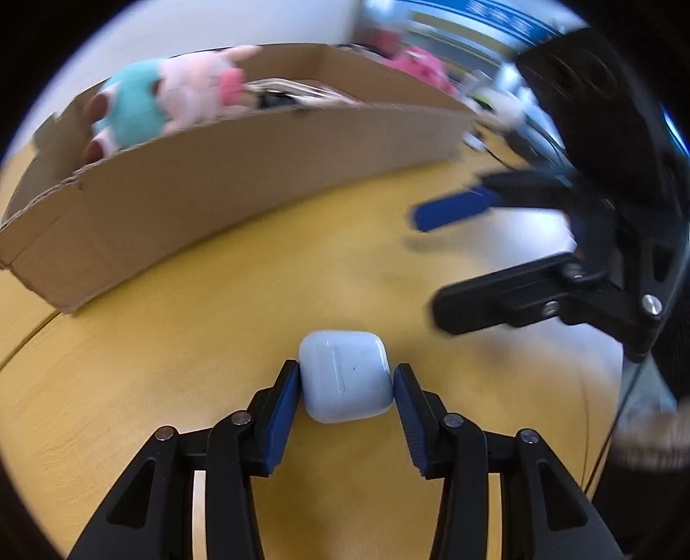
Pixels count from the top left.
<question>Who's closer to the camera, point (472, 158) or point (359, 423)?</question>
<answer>point (359, 423)</answer>
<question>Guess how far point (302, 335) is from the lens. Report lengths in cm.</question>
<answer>~14.6 centimetres</answer>
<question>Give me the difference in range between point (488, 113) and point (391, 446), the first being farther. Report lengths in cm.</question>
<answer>~35.7 centimetres</answer>
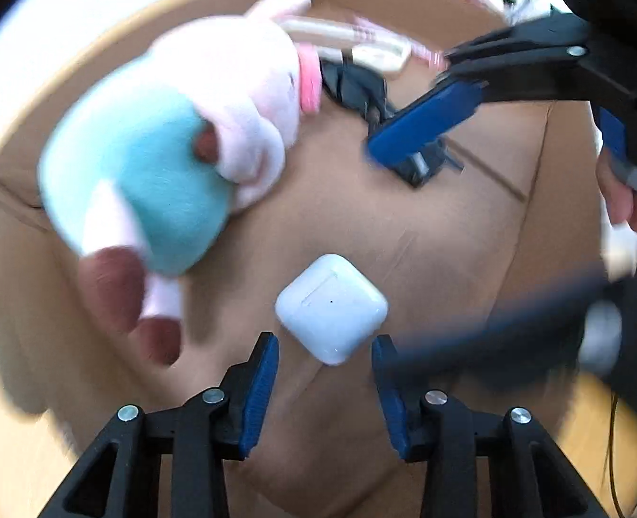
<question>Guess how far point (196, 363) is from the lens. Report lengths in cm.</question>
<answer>~18.6 centimetres</answer>
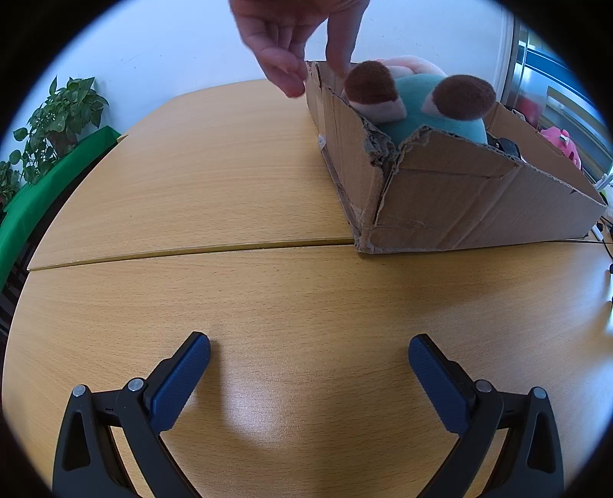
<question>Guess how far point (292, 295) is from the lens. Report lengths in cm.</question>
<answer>~13.0 centimetres</answer>
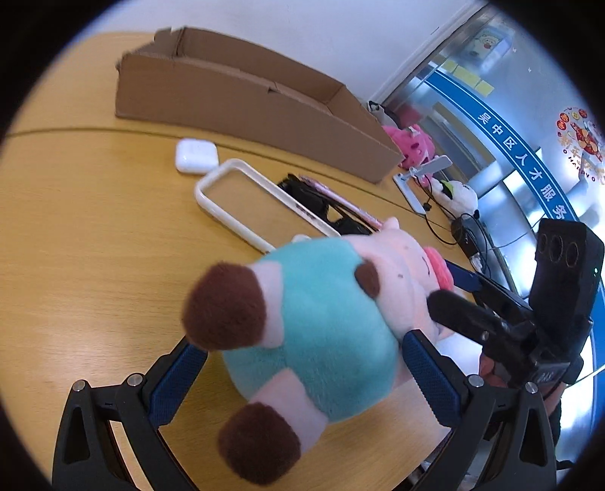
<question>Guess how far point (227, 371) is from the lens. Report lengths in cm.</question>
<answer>~12.9 centimetres</answer>
